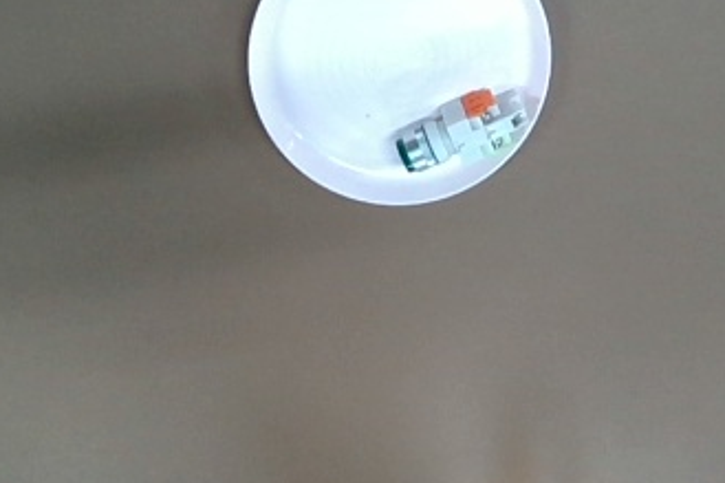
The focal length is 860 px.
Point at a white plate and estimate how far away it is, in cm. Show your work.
Pixel: (397, 12)
Endpoints: (250, 58), (549, 58)
Size in pixels = 549 - 250 = 299 px
Physical size ≈ 18.4 cm
Depth = focal length * physical size / size in pixels = 860 * 18.4 / 299 = 52.9 cm
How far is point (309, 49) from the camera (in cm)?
52.1
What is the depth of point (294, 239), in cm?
58.7
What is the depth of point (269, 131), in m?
0.528
